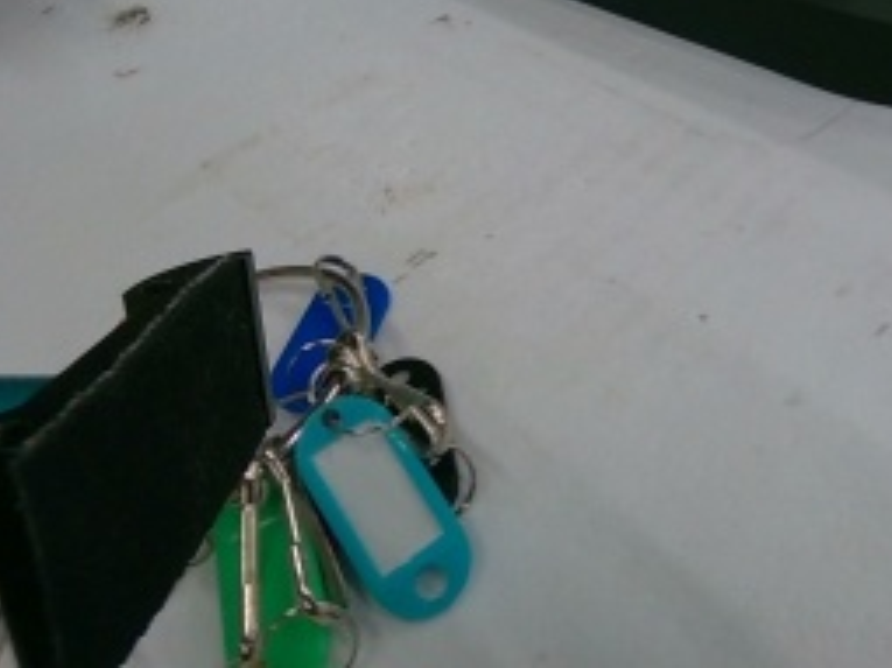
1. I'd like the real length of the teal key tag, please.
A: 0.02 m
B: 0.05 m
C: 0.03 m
B
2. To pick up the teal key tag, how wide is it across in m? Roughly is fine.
0.02 m
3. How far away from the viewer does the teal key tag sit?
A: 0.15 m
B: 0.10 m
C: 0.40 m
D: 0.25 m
A
